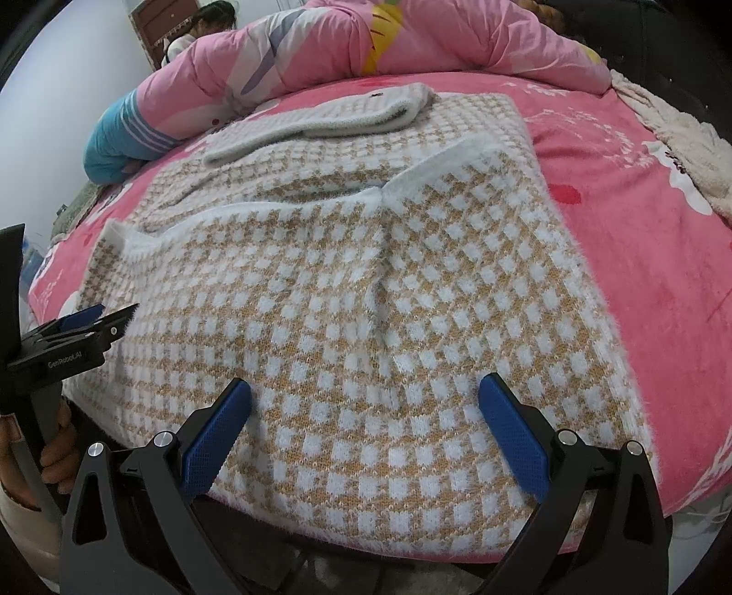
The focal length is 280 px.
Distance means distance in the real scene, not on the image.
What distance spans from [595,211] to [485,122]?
0.361ft

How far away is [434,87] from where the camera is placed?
345 mm

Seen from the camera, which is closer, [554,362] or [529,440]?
[529,440]

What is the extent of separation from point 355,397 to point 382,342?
26mm

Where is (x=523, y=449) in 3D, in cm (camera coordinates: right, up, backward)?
(4.8, -4.4, -6.5)

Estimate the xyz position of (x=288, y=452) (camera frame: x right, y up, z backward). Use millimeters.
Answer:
(-27, -56, -91)

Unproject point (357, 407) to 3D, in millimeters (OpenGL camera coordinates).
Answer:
(-2, -40, -101)

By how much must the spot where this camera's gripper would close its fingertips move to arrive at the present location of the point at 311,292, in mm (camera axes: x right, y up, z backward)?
(-25, 41, -2)

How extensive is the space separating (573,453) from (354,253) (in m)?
0.124

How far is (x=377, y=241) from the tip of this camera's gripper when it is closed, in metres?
0.068

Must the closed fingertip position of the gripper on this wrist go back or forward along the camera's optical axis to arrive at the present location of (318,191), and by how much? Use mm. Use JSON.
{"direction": "forward", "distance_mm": 25}

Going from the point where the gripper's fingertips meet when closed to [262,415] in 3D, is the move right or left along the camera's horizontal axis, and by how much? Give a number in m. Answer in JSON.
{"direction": "left", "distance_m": 0.040}

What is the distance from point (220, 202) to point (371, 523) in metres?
0.201

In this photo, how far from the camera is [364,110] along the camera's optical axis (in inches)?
8.52

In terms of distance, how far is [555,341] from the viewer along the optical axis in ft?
0.287

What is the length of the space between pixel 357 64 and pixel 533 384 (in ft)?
2.109

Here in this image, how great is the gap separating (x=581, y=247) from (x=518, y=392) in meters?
0.108

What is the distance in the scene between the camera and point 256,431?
0.097m

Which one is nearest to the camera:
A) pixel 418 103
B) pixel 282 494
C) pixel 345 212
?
pixel 282 494

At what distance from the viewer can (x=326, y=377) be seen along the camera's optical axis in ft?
0.353

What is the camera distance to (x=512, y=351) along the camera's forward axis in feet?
0.329

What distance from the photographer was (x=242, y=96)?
48.9 cm

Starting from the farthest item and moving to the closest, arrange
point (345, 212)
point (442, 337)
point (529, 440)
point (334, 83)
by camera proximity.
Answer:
point (334, 83), point (345, 212), point (442, 337), point (529, 440)

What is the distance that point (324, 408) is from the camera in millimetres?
101

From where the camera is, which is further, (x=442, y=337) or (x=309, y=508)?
(x=442, y=337)

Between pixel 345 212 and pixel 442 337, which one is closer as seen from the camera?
pixel 442 337

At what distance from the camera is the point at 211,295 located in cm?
12.3
